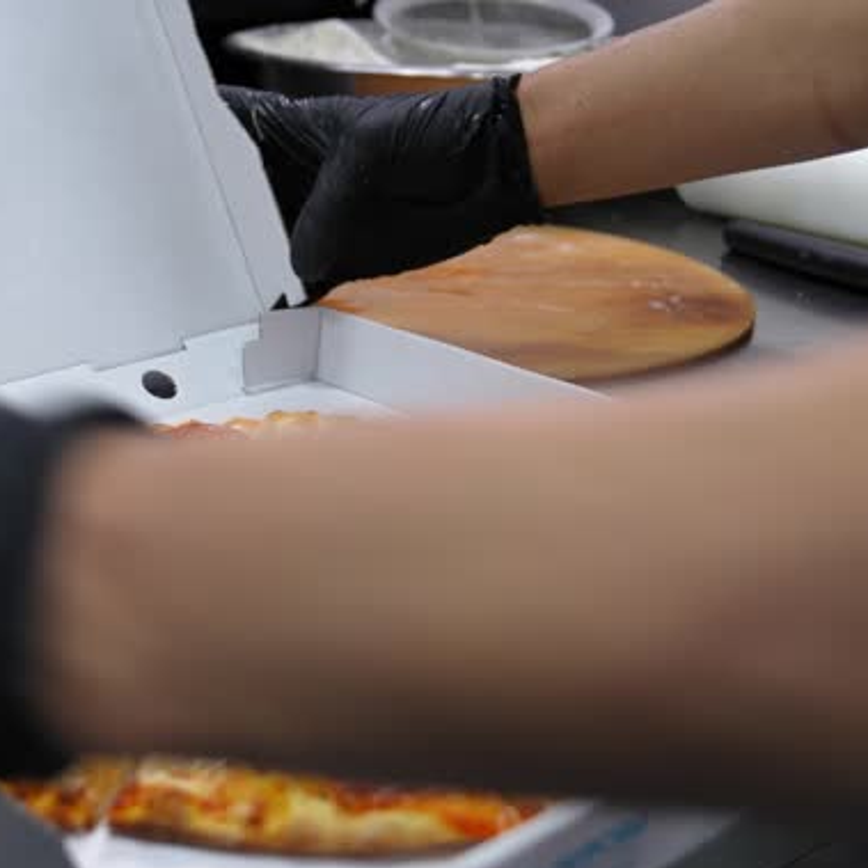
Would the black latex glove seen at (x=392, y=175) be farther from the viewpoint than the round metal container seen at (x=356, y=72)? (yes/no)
no
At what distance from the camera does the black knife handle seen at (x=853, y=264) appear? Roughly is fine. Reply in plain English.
The estimated depth of the black knife handle seen at (x=853, y=264) from the camera is 140 cm.
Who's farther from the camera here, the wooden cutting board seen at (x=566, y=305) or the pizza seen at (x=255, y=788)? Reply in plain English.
Between the wooden cutting board seen at (x=566, y=305) and the pizza seen at (x=255, y=788), the more distant from the lens is the wooden cutting board.
